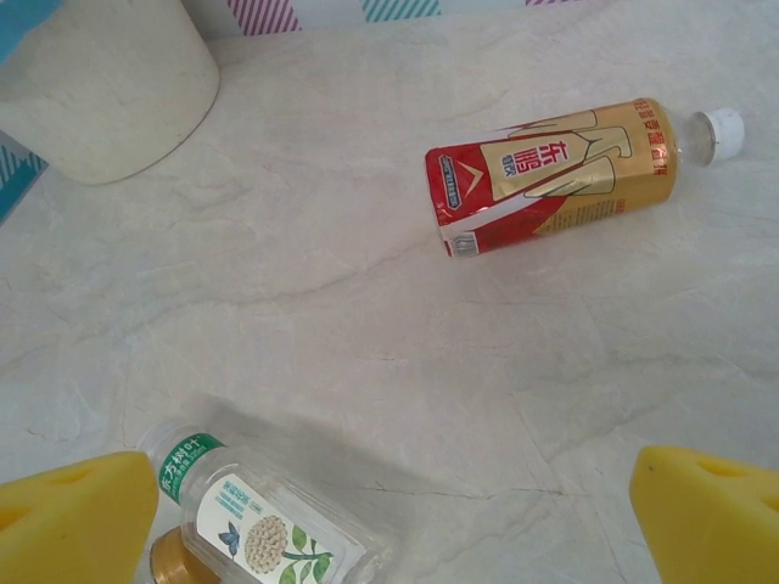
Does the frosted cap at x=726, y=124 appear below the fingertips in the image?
no
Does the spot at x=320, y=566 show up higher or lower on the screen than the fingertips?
lower
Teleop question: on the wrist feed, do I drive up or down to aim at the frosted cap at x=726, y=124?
up
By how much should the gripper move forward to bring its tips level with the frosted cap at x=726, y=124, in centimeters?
22 cm
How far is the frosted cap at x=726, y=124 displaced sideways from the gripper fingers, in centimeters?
right 19 cm
